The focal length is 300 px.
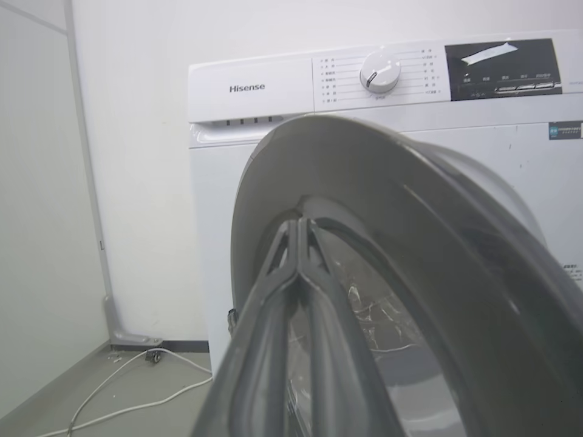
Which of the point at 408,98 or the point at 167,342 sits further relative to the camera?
the point at 167,342

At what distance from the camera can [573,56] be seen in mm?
379

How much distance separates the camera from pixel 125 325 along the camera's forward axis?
1242 mm

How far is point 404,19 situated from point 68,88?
1168 mm

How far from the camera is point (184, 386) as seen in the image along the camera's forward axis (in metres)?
1.02

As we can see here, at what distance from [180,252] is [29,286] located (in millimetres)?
448

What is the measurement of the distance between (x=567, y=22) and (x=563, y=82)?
759 millimetres

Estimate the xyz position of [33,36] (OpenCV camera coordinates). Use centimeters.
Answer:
(-81.8, -57.6, 91.2)

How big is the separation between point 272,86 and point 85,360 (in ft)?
3.97

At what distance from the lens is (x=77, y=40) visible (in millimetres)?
1082

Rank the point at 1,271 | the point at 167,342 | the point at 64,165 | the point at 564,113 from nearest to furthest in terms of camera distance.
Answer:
the point at 564,113, the point at 1,271, the point at 64,165, the point at 167,342

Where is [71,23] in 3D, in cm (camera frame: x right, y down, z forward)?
(-80.0, -70.8, 105.2)

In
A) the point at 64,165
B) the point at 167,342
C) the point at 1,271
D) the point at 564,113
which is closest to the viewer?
the point at 564,113

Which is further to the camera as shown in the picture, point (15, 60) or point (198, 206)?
point (15, 60)

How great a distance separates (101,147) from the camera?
112.9 centimetres

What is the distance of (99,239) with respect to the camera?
1185 mm

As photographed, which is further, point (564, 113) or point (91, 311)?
point (91, 311)

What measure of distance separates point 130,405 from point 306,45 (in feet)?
4.21

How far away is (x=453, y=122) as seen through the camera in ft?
1.35

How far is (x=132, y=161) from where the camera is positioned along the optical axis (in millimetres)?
1119

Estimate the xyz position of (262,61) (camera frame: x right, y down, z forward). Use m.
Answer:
(-0.047, -0.247, 0.460)

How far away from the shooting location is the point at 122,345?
1.23 metres

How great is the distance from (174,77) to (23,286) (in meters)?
0.81
